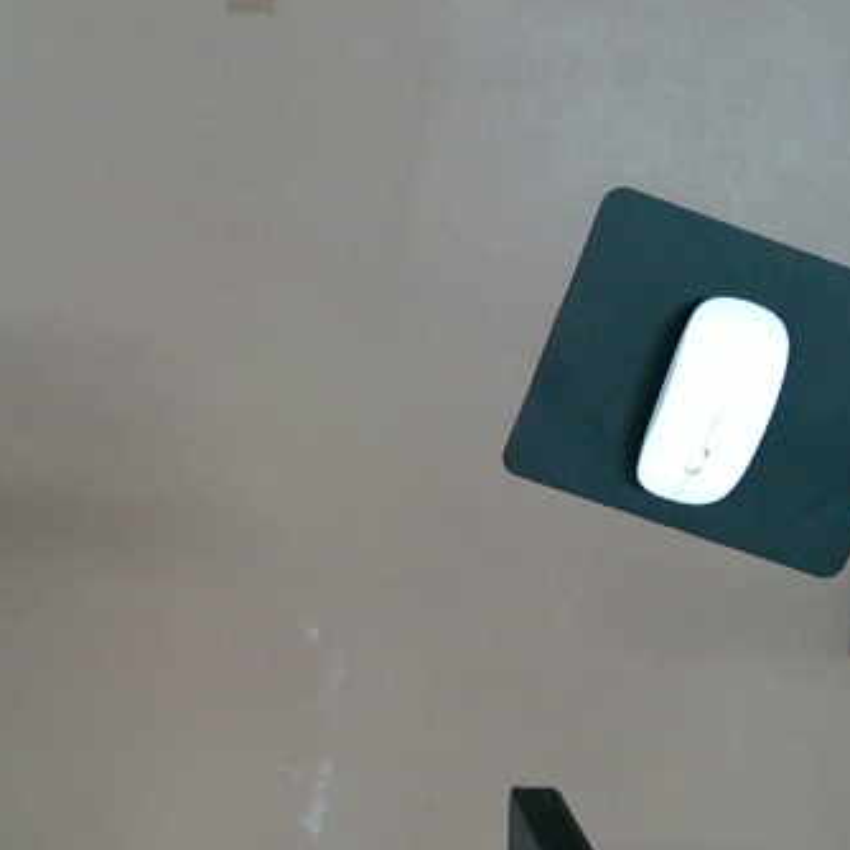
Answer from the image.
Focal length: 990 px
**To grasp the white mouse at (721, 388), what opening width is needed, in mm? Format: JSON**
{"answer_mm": 57}

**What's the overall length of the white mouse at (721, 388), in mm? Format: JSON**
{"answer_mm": 112}

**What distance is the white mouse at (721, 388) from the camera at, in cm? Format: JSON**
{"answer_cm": 51.2}

